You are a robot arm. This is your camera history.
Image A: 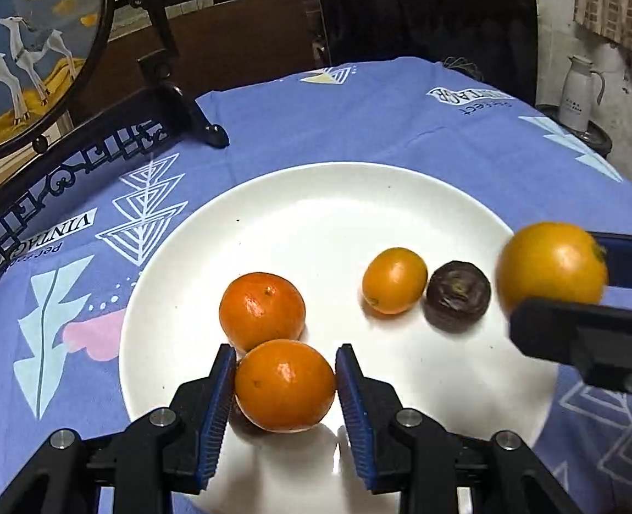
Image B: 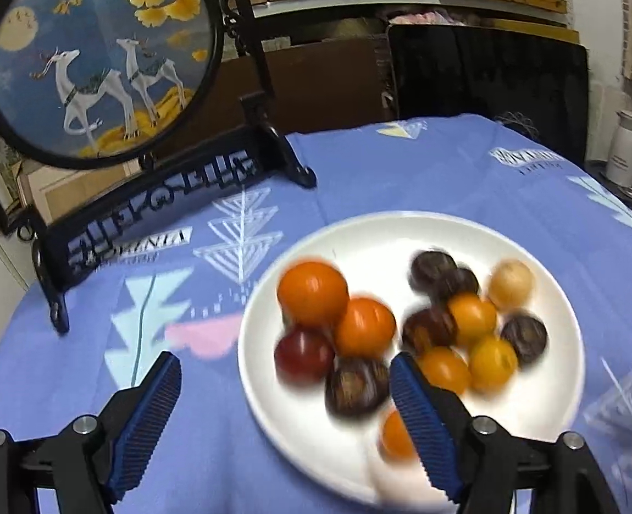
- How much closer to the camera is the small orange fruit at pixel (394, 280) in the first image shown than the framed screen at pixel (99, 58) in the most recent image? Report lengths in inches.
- 3.7 inches
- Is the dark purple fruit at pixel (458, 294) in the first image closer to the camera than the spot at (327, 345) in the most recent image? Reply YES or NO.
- YES
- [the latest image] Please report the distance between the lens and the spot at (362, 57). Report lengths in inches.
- 39.6 inches
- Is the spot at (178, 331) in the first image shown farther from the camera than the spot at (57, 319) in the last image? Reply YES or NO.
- NO
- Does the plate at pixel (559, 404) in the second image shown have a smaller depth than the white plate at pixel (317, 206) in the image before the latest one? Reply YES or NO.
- YES
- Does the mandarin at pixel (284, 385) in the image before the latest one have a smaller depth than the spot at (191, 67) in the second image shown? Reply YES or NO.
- YES
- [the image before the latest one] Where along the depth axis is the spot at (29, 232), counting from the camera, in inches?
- 11.6 inches
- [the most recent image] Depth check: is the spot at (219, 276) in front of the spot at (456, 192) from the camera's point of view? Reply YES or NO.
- YES
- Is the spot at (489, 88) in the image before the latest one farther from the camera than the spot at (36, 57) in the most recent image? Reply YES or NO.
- YES
